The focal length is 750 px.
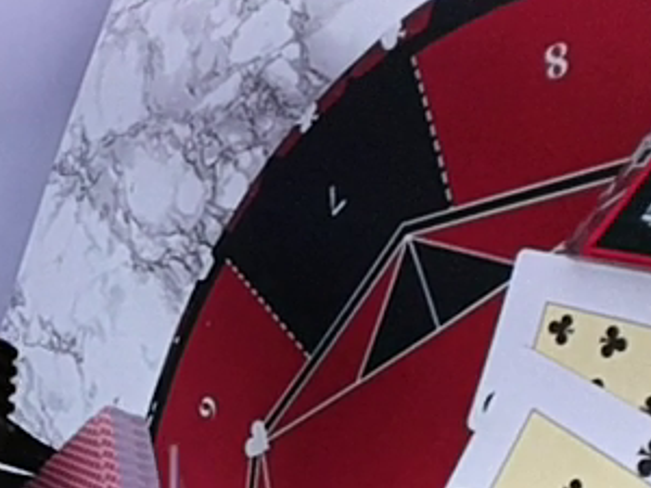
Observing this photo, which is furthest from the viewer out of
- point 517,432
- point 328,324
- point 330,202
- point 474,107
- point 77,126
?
point 77,126

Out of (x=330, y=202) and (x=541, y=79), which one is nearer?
(x=541, y=79)

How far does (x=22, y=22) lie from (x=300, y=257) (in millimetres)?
420

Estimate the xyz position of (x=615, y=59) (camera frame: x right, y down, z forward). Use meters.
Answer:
(0.102, -0.065, 0.245)

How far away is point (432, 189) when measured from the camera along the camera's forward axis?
29.2 centimetres

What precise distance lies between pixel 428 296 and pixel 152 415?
18.6cm

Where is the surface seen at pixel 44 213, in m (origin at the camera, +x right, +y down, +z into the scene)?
(-0.237, -0.029, 0.606)

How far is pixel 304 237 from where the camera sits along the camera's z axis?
340 mm

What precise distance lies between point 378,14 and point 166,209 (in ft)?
0.593

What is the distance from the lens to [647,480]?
19.5 centimetres

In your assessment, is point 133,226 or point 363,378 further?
point 133,226

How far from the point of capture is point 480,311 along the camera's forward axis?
0.259 meters

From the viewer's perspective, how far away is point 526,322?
9.58 inches

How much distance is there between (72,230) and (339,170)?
0.291 m

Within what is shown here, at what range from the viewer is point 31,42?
0.614 m

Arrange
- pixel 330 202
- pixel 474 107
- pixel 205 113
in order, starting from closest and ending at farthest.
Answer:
pixel 474 107 < pixel 330 202 < pixel 205 113

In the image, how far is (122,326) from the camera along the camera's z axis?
44.8cm

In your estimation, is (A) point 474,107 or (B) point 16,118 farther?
(B) point 16,118

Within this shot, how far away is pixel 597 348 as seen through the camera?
0.727ft

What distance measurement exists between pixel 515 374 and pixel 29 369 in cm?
42.0

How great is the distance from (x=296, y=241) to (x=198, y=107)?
0.152 m

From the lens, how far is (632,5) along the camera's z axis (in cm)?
24.5

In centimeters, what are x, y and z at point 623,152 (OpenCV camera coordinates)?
(9.9, -3.1, 23.5)
